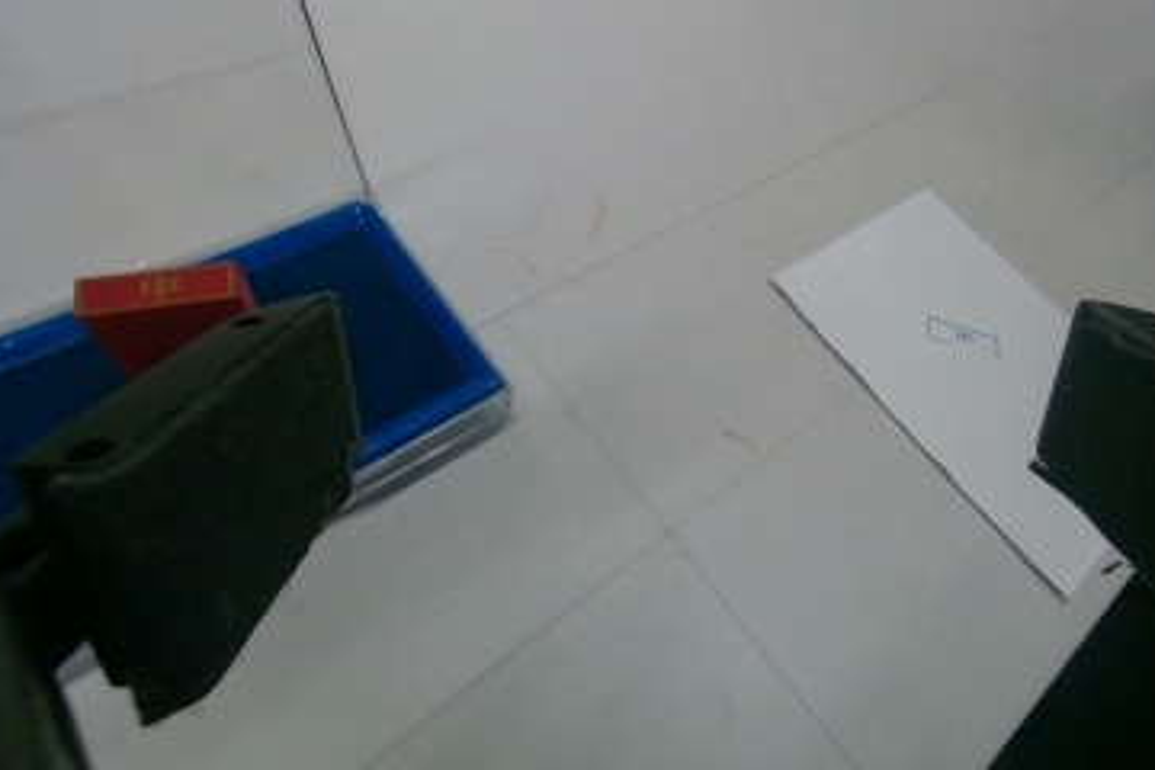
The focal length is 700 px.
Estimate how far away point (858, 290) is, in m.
0.276
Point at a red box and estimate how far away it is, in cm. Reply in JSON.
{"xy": [149, 312], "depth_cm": 15.7}
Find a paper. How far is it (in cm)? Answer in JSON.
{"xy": [912, 296], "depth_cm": 28.0}
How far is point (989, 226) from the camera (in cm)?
31.1
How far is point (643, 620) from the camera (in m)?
0.198
